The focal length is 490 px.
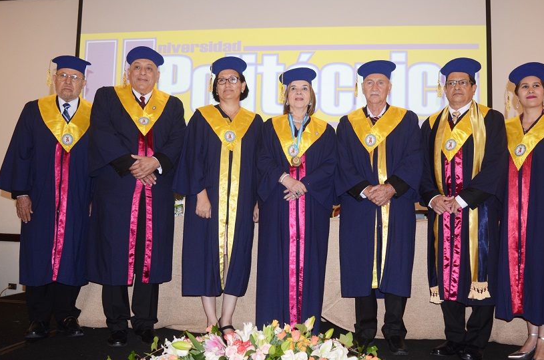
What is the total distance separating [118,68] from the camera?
5.87 m

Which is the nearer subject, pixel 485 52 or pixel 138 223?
pixel 138 223

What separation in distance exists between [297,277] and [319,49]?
10.7ft

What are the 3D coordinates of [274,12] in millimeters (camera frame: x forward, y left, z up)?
(5670, -34, 1906)

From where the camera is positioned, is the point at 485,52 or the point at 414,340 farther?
the point at 485,52

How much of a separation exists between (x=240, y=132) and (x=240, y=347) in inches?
84.3

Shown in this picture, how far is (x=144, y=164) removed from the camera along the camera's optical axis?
3.18 m

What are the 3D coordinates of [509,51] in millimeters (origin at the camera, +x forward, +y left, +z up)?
(5688, -2786, 1511)

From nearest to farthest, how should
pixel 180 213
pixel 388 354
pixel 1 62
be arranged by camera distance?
pixel 388 354
pixel 180 213
pixel 1 62

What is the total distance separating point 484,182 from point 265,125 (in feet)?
4.66

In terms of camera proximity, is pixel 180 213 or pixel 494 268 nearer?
pixel 494 268

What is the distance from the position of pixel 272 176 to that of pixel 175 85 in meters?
3.05

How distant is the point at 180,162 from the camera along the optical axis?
3.27m

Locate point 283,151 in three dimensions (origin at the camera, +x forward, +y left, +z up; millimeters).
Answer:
(3157, -74, 178)

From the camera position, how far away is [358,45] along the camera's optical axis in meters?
5.48

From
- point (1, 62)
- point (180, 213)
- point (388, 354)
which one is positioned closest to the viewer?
point (388, 354)

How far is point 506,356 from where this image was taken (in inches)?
118

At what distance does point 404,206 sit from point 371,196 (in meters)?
0.25

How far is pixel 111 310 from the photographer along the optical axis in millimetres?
3223

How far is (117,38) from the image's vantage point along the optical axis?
5979 millimetres

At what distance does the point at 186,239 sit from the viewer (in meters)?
3.15

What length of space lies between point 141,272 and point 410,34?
3.91 metres

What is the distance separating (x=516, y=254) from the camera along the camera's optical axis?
116 inches
